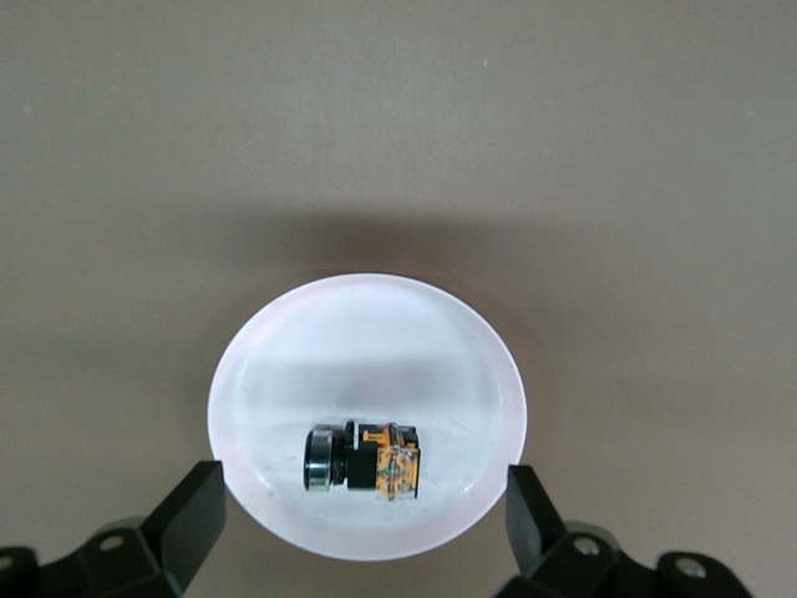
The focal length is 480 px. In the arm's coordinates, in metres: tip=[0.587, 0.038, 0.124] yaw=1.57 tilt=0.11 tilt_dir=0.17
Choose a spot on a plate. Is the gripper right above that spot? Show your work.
Plate: at (361, 348)
Where the gripper would land: (377, 355)
Gap right in the image: about -0.009 m
Gap up in the image: about 0.005 m
Image right, in the arm's axes = (cos(yaw), sin(yaw)) = (cos(1.57), sin(1.57)) = (0.001, 1.000)
Image up, in the arm's axes = (-sin(yaw), cos(yaw)) = (-1.000, 0.001)
Move = gap right * image right + gap up * image up = -0.009 * (0.001, 1.000) + 0.005 * (-1.000, 0.001) = (-0.005, -0.009) m
Target = tip + move = (0.587, 0.038) + (-0.005, -0.009) = (0.582, 0.029) m
Length of the move = sqrt((-0.005)^2 + (-0.009)^2) = 0.010 m
Lined up (within 0.02 m)? 0.010 < 0.02, so yes
